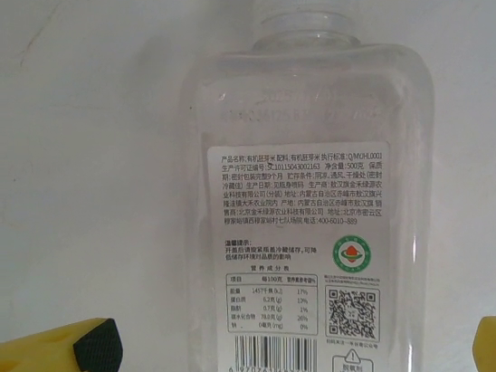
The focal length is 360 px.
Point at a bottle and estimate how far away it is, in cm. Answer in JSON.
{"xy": [310, 124], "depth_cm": 12.4}
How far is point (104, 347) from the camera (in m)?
0.09
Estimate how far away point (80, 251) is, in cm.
19.0
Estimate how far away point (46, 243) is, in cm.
19.3
